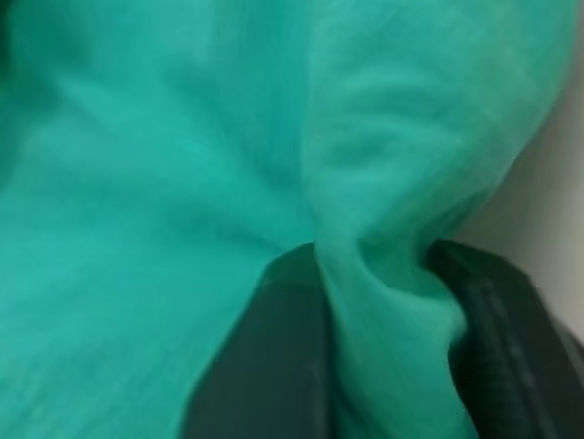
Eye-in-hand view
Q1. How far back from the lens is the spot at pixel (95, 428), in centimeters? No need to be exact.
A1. The depth is 9 centimeters.

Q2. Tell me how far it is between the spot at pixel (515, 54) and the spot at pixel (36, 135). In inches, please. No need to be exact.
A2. It comes to 4 inches.

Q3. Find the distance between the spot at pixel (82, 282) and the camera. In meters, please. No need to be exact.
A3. 0.10 meters.

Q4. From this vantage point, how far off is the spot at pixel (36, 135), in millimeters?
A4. It's about 123 millimeters away.

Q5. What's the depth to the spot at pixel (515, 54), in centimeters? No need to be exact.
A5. That's 8 centimeters.

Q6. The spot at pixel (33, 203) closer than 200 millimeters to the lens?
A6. yes

